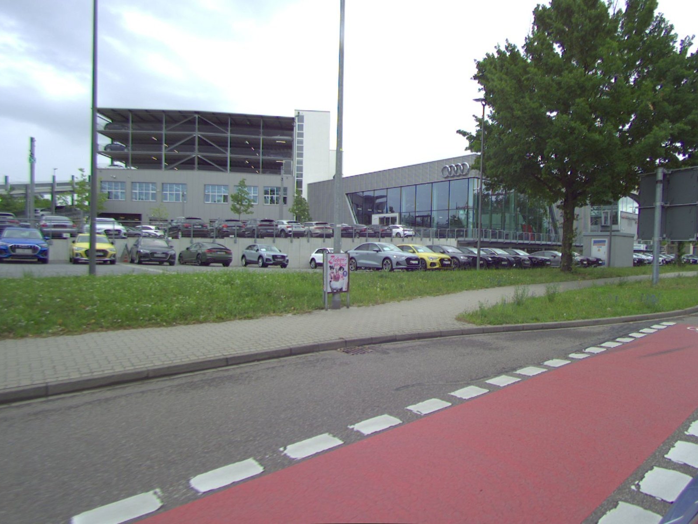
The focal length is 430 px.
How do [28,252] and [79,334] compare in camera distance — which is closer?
[79,334]

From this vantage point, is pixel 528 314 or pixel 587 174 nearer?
pixel 528 314

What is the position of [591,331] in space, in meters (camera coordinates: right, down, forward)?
(4.86, 1.34, 8.51)

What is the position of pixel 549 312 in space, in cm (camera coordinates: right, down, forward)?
(465, 112, 988)

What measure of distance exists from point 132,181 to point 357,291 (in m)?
73.3

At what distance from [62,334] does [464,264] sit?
1879 centimetres

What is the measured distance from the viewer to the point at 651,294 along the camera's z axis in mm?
13907

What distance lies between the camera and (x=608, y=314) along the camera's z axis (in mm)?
10028

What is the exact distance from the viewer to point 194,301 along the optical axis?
891cm

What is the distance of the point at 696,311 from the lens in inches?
452

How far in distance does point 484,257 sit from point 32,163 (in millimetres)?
33596

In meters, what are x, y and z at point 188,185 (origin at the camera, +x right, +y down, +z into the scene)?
(-27.15, -12.42, 74.31)

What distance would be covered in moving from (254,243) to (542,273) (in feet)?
58.5

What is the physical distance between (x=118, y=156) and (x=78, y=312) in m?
81.8

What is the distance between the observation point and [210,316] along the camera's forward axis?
8.35 m

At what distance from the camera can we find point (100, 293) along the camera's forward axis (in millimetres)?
8477

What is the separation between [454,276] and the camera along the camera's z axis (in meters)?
17.6

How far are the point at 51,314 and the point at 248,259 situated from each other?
21.7 meters

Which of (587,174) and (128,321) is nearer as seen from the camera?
(128,321)

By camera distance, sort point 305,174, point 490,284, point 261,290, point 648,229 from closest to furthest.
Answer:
1. point 261,290
2. point 490,284
3. point 648,229
4. point 305,174

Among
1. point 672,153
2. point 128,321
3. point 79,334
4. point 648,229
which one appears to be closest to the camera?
point 79,334

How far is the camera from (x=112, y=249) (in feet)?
71.2

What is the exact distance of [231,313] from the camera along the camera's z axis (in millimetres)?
8750
